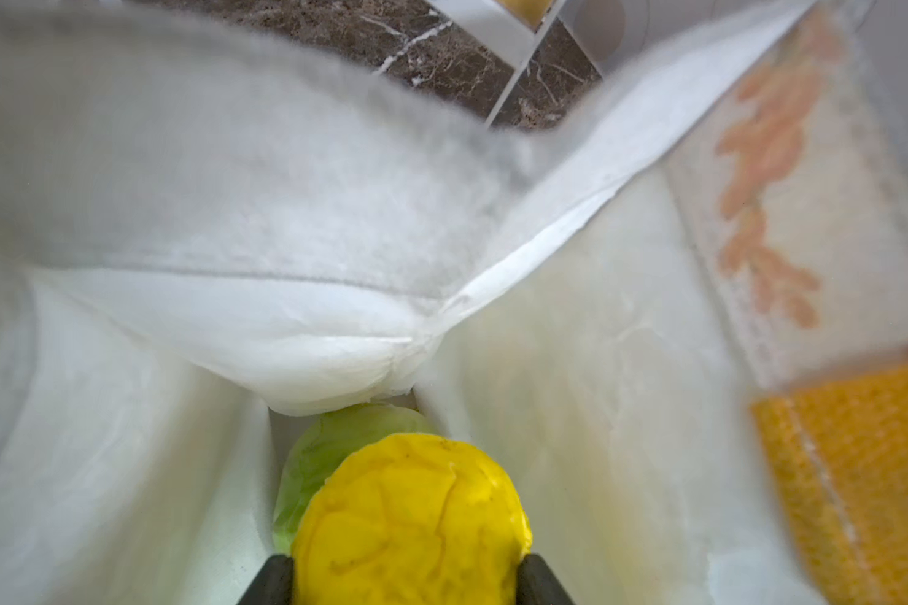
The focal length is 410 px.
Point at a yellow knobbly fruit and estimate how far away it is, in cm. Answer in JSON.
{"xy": [413, 535], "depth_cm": 8.5}
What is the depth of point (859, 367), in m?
0.070
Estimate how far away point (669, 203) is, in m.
0.090
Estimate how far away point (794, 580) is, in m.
0.081
